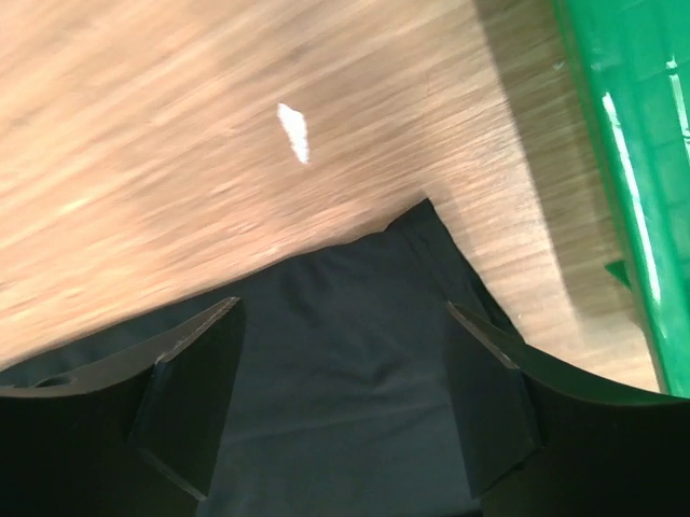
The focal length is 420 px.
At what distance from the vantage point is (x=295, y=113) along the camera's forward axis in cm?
19.8

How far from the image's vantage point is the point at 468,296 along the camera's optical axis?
20.9 centimetres

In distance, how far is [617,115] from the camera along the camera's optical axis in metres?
0.12

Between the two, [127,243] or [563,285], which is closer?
[563,285]

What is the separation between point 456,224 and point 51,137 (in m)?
0.22

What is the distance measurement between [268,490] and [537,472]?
25.4cm

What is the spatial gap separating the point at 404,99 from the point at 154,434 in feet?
0.53

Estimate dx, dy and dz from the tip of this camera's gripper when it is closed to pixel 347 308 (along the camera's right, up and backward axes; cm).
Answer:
(0.3, -0.9, -7.5)

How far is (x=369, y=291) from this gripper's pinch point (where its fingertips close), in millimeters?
70

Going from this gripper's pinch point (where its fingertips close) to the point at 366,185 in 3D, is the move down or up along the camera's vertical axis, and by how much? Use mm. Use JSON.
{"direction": "up", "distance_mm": 53}

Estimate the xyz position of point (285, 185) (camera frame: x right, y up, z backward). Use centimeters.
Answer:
(-3.1, 3.6, -21.1)

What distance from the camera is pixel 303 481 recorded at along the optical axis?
0.891 ft

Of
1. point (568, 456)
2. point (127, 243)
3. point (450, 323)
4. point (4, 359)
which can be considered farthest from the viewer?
point (4, 359)

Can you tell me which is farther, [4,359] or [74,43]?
[4,359]

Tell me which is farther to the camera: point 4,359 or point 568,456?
point 4,359

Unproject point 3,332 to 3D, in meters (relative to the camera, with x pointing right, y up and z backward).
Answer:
(-0.229, -0.050, -0.279)

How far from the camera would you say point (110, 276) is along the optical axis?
24.8 cm

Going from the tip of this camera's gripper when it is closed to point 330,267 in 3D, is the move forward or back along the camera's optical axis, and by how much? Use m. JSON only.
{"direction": "forward", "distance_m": 0.069}

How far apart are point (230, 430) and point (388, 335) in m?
0.13

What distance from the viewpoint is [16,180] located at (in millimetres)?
239

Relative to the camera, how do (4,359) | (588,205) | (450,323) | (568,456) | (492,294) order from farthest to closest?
(4,359) → (492,294) → (588,205) → (450,323) → (568,456)

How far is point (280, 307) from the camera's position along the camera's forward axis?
0.23 meters

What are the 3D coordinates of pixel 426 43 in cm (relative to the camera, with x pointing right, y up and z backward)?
(3.4, 9.2, -17.9)

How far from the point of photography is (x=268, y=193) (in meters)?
0.21

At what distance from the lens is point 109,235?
9.41 inches

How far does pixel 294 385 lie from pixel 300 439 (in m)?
0.04

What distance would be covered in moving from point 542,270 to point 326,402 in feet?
0.46
